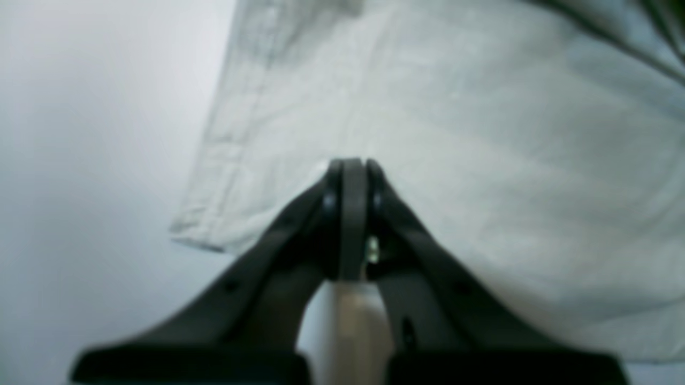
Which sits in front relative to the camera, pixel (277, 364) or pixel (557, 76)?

pixel (277, 364)

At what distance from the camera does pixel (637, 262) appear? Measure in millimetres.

148

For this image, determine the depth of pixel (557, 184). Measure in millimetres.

154

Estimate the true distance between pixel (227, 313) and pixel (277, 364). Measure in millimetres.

20

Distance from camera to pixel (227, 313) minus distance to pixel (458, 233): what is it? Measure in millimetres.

-103

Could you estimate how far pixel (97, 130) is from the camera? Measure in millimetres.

126

